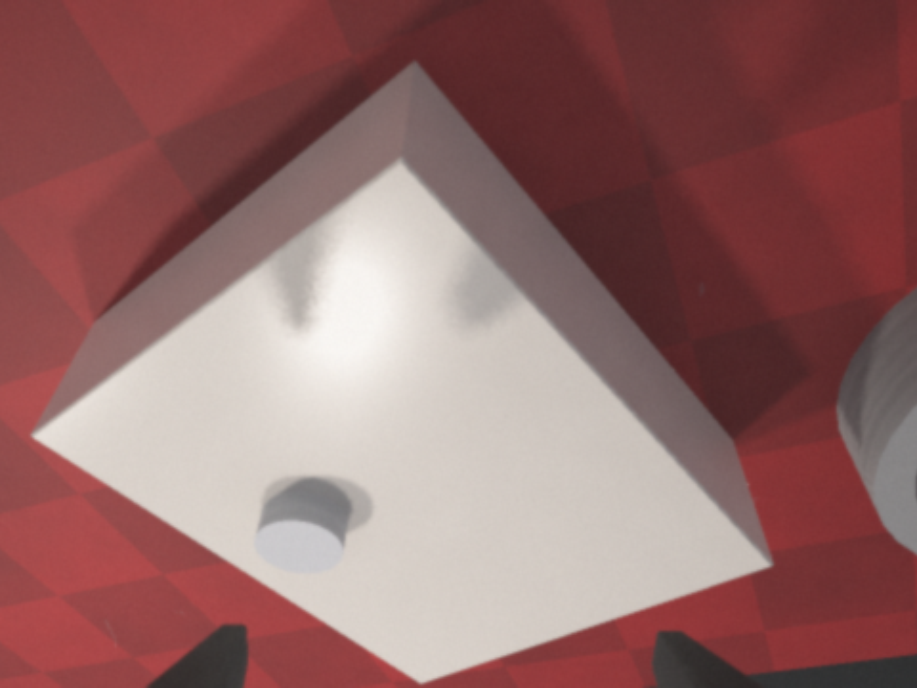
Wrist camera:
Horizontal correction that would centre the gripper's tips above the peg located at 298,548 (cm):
4.0
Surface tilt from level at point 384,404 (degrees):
0
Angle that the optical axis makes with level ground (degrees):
49
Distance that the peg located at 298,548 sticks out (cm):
0.8
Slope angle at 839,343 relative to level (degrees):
0
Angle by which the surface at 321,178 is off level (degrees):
90
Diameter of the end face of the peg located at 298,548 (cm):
2.0
